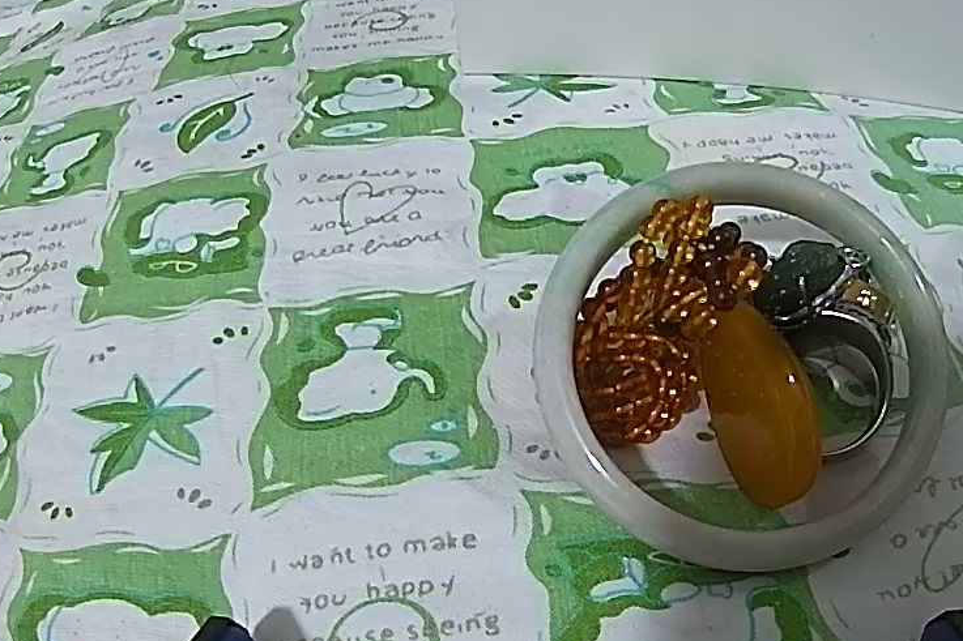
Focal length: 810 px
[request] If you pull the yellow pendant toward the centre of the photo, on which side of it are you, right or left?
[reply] left
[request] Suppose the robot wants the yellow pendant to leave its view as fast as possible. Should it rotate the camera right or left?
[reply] left
